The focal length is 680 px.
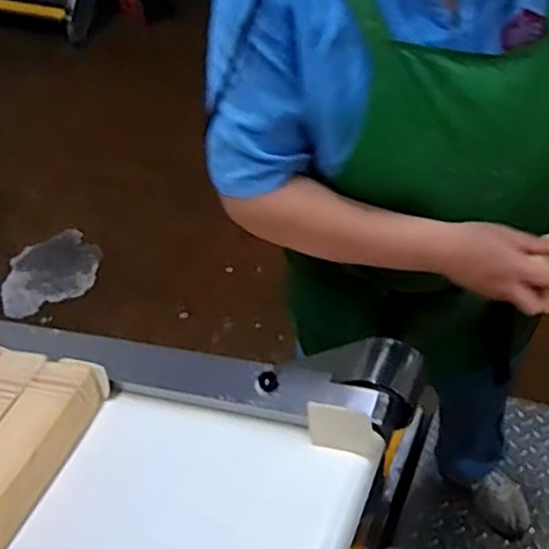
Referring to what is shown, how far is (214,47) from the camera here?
0.701m

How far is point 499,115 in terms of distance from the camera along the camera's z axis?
0.657 m

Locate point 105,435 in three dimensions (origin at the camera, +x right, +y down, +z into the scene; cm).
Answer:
(-21.5, 20.7, 88.2)

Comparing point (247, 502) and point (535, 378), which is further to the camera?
point (535, 378)

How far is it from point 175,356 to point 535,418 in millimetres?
1143

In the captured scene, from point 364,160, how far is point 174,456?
430 millimetres

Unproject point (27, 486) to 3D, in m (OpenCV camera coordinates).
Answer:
(-0.290, 0.250, 0.811)

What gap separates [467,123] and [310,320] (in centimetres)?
47.0

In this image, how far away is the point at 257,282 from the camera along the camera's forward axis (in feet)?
7.707

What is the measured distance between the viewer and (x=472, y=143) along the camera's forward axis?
681 mm

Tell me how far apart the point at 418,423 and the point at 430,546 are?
307 millimetres

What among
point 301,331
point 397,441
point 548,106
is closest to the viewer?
point 548,106

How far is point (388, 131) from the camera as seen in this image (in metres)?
0.694

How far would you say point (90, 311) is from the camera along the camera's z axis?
2476mm

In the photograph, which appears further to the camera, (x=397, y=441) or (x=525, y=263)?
(x=397, y=441)

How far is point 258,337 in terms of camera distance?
2284 mm

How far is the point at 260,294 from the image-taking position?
2329 mm

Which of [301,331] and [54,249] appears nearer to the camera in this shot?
[301,331]

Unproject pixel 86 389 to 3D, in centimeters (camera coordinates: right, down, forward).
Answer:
(-24.1, 14.9, 88.8)

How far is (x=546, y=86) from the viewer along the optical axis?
0.651 meters

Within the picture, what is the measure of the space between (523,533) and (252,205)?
115.4 cm

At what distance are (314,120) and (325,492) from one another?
405 mm

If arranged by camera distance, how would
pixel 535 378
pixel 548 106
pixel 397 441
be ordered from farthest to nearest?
pixel 535 378 > pixel 397 441 > pixel 548 106
